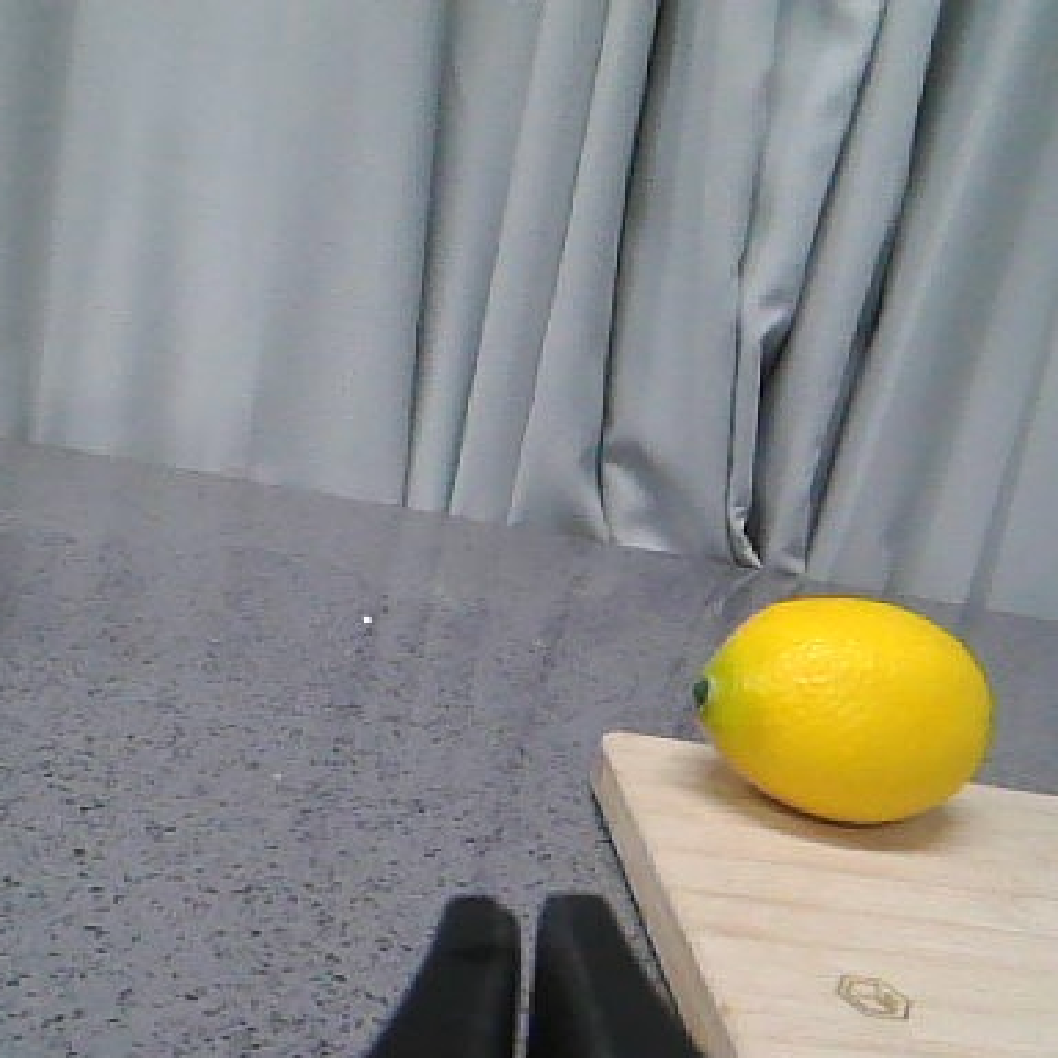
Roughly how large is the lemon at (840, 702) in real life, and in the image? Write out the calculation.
True size ≈ 7.8 cm
Opposite edges: (725, 645), (974, 769)
Size in the image = √((974 − 725)² + (769 − 645)²) = 278 px
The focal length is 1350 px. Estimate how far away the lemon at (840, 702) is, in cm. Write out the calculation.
Distance from the camera = focal length × true size / size in the image = 1350 × 7.8 / 278 = 37.9 cm
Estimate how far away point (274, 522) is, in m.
0.659
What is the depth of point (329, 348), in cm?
71.2
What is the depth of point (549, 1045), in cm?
9.4
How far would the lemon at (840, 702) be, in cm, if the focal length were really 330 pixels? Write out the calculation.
Distance from the camera = focal length × true size / size in the image = 330 × 7.8 / 278 = 9.3 cm
